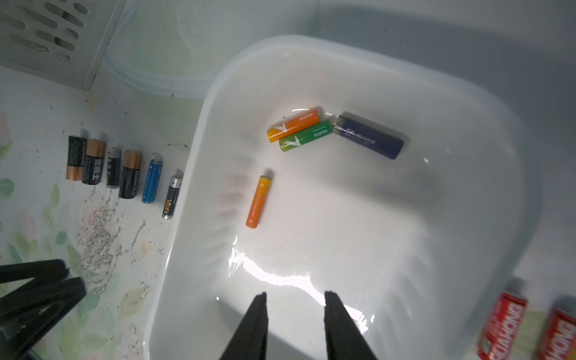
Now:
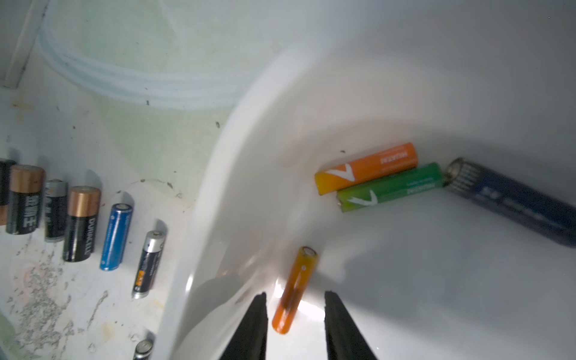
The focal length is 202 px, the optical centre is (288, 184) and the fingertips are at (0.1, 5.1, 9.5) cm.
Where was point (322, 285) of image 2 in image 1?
[274, 195]
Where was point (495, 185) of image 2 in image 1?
[352, 126]
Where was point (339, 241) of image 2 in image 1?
[282, 169]
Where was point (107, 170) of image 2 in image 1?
[146, 140]
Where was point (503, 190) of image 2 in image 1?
[356, 129]
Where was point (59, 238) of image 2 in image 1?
[114, 186]
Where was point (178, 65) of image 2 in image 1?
[191, 71]
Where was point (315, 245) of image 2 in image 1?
[269, 174]
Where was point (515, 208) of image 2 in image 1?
[363, 138]
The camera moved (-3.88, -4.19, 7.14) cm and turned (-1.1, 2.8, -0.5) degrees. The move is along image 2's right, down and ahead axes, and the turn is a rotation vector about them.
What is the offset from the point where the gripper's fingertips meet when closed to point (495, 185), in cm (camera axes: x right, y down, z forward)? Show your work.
Same point in image 1: (352, 126)
Lens distortion: small
With the camera's turn undone = (352, 126) rotated by (1.1, -2.8, 0.5) degrees = (342, 123)
Parallax in x = 342 - 495 = -153 px
Pixels from centre = 342 - 288 = 54 px
Depth = (focal length · move right - pixels from centre · move ahead) / parallax = (202 · (-3.88) - 54 · 7.14) / (-153) = (-783.76 - 385.56) / (-153) = -1169.32 / (-153) = 7.6 cm
Right of the camera = (x - centre x) · depth / focal length = (495 - 288) · 7.6 / 202 = 7.8 cm
Down from the camera = (y - centre y) · depth / focal length = (185 - 184) · 7.6 / 202 = 0.0 cm
From the fingertips = (right, down, depth) - fingertips = (7.8, 0.0, 7.6) - (0.1, 5.1, 9.5) = (7.7, -5.1, -1.9) cm
Between the fingers? no
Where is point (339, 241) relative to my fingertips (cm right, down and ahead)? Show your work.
Same point in image 1: (282, 169)
Lens distortion: small
With the camera's turn undone = (282, 169) rotated by (1.1, -2.8, 0.5) degrees = (272, 165)
Parallax in y = 165 - 241 = -76 px
Pixels from centre = 165 - 184 = -19 px
Depth = (focal length · move down - pixels from centre · move ahead) / parallax = (202 · (-4.19) - (-19) · 7.14) / (-76) = (-846.38 - (-135.66)) / (-76) = -710.72 / (-76) = 9.4 cm
Right of the camera = (x - centre x) · depth / focal length = (339 - 288) · 9.4 / 202 = 2.4 cm
Down from the camera = (y - centre y) · depth / focal length = (241 - 184) · 9.4 / 202 = 2.7 cm
From the fingertips = (right, down, depth) - fingertips = (2.4, 2.7, 9.4) - (0.1, 5.1, 9.5) = (2.3, -2.4, -0.1) cm
Between the fingers? no
